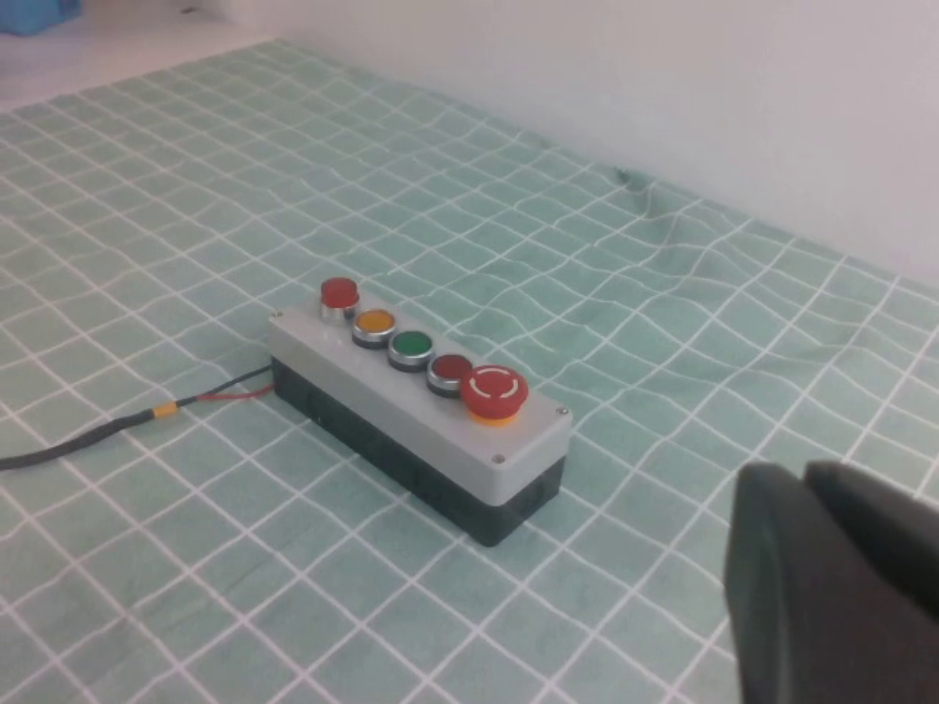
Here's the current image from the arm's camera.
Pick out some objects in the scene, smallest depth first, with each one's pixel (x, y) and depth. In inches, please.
push button control box: [465, 434], 19.6 in
black cable: [96, 434], 22.6 in

